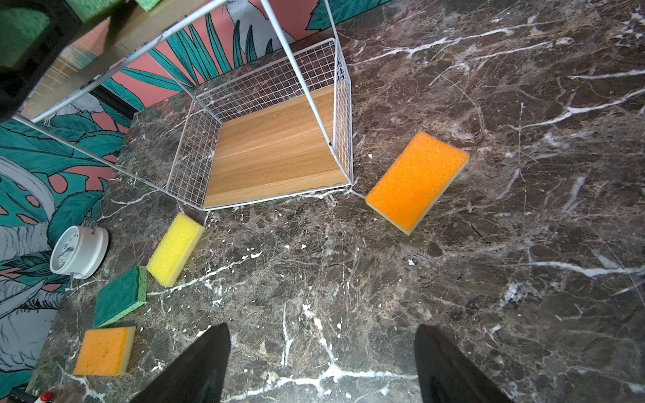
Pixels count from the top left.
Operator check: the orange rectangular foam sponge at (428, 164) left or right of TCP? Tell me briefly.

I'd say right.

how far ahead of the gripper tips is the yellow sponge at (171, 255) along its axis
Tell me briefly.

About 0.275 m.

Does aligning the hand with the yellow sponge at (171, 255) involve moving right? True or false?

false

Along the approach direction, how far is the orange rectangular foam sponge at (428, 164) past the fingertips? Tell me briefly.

Around 0.216 m forward.

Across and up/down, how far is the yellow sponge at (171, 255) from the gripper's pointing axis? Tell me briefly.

Shift 0.267 m left and 0.170 m down.

